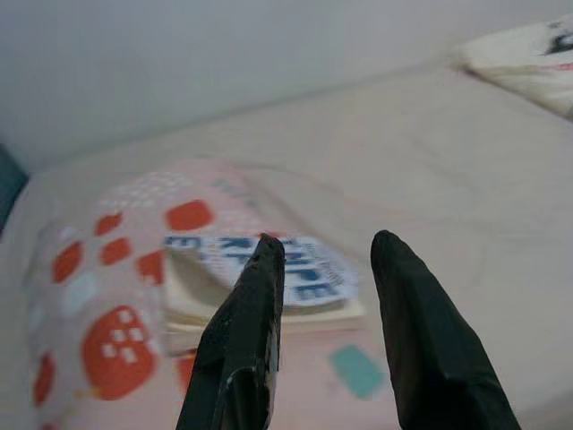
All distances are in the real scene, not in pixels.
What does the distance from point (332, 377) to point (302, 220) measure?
35.5 cm

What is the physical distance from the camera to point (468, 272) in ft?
1.731

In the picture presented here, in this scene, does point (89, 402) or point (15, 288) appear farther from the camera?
point (15, 288)

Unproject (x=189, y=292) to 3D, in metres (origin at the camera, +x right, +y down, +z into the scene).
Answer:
(-0.101, 0.079, 0.368)

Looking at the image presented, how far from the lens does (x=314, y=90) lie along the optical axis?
1.018 meters

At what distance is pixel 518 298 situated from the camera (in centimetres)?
48.8

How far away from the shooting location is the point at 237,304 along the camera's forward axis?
7.3 cm

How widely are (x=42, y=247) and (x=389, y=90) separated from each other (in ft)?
2.806

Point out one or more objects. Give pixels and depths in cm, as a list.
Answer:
- book [309,278]: 38.6 cm

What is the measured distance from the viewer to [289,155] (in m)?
0.809

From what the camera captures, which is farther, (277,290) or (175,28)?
(175,28)

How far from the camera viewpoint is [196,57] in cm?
87.9

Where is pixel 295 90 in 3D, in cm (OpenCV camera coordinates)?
(1.5, -33.5, 100.2)

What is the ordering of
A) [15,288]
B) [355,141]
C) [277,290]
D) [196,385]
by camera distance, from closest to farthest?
[196,385], [277,290], [15,288], [355,141]

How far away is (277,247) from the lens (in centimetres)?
9.9

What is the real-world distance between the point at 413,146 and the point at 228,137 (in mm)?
428

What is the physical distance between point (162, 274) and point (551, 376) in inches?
17.70

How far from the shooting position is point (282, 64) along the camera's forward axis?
94.8 cm
